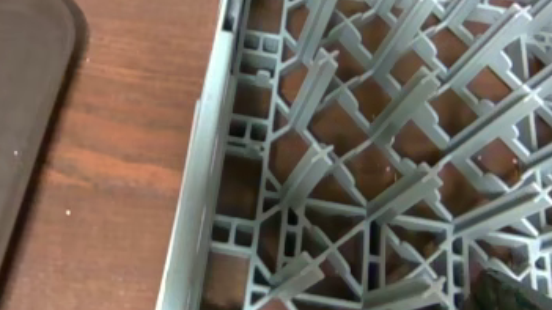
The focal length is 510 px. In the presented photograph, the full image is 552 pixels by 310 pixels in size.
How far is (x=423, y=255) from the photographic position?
12.37 inches

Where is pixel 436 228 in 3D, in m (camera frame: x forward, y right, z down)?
(0.320, 0.093, 0.043)

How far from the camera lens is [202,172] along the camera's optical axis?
22.2 cm

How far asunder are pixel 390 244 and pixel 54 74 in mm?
242

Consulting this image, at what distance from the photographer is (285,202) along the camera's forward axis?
0.309 meters

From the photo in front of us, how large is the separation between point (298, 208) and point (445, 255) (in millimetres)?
90

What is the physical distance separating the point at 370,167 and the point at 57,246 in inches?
7.90

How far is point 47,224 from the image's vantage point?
0.974ft

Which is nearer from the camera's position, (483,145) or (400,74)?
(483,145)

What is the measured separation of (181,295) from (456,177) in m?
0.214

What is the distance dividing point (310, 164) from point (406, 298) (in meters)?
0.077

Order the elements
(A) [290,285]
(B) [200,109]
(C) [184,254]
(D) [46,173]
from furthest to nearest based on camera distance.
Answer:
(D) [46,173] → (A) [290,285] → (B) [200,109] → (C) [184,254]

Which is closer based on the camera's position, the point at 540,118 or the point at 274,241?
the point at 274,241

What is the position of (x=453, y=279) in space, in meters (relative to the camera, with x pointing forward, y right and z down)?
(0.314, 0.101, 0.071)

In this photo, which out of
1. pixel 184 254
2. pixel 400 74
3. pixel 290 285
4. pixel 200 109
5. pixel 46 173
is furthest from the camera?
pixel 400 74

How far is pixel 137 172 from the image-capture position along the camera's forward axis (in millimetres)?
320

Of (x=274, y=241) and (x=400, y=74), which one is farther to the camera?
(x=400, y=74)

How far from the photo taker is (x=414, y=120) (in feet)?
1.173

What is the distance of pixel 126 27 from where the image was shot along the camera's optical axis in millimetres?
359

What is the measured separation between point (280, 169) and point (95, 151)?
0.393 feet

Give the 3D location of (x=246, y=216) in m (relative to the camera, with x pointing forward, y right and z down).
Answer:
(0.310, -0.019, 0.037)

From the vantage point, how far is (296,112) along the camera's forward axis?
321 millimetres

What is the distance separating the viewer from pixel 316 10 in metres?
0.340
